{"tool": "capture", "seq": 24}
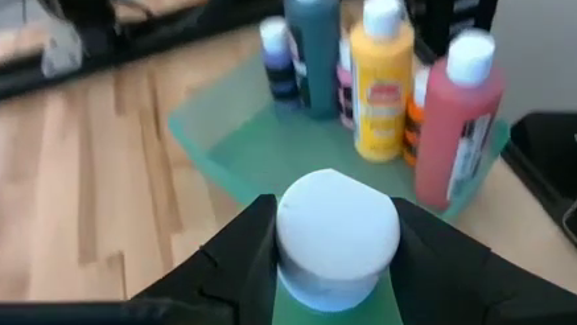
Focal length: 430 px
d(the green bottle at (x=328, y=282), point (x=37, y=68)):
613 millimeters
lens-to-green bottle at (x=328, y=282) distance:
90 millimeters
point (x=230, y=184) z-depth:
374 millimeters
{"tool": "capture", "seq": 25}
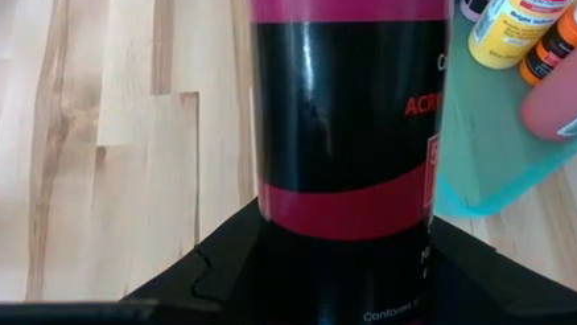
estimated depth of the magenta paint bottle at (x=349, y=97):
61 millimeters
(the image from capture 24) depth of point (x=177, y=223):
408 millimeters
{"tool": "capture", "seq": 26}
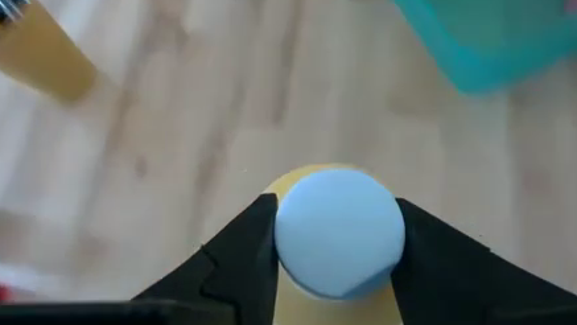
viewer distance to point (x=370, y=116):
349 millimeters
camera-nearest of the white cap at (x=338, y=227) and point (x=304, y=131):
the white cap at (x=338, y=227)
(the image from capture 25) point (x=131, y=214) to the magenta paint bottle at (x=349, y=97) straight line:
314 millimeters
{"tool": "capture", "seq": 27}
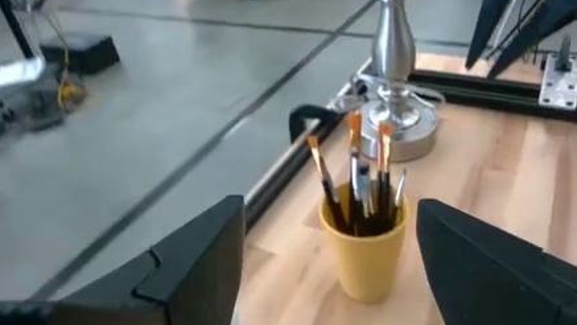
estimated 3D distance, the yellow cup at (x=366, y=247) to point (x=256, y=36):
3190 millimeters
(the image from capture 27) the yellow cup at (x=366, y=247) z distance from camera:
371 millimeters
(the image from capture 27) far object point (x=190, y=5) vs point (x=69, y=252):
point (x=190, y=5)
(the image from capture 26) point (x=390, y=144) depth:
335 millimeters
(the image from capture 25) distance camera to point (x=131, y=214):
341 millimeters
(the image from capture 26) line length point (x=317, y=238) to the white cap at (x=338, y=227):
5 millimeters
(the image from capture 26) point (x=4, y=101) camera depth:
472 millimeters
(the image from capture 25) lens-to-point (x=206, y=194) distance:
344 millimeters
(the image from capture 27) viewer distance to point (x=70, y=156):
2347 millimeters
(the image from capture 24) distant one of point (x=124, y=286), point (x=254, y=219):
point (x=124, y=286)
